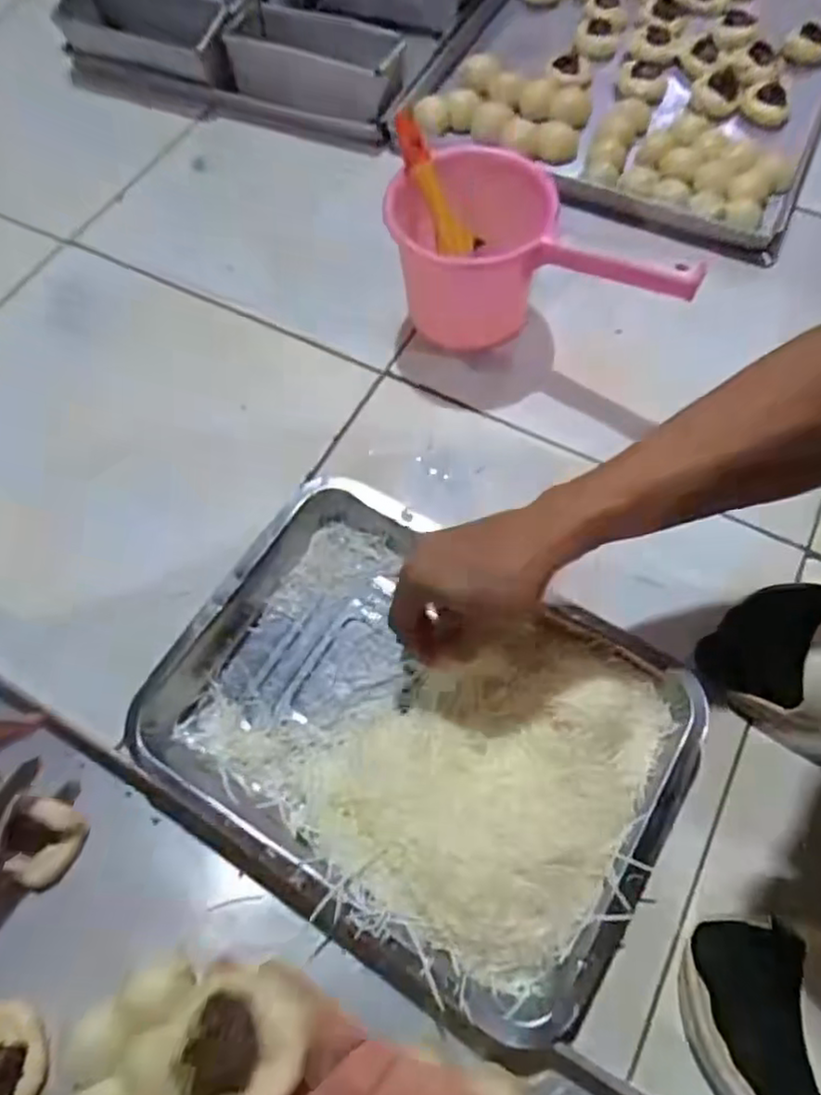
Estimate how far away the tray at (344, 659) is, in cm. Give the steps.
Edge pixels: (186, 626), (645, 889)
True size across the view ≈ 36.9 cm
Apparent size = sqrt((645 - 186)^2 + (889 - 626)^2) = 529 px
Focal length ≈ 670 px
Distance from the camera = focal length * true size / apparent size = 670 * 36.9 / 529 = 46.7 cm
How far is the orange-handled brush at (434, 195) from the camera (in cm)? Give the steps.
Edge pixels: (395, 116), (471, 255)
True size across the view ≈ 13.6 cm
Apparent size = sqrt((471 - 395)^2 + (255 - 116)^2) = 158 px
Distance from the camera = focal length * true size / apparent size = 670 * 13.6 / 158 = 57.7 cm
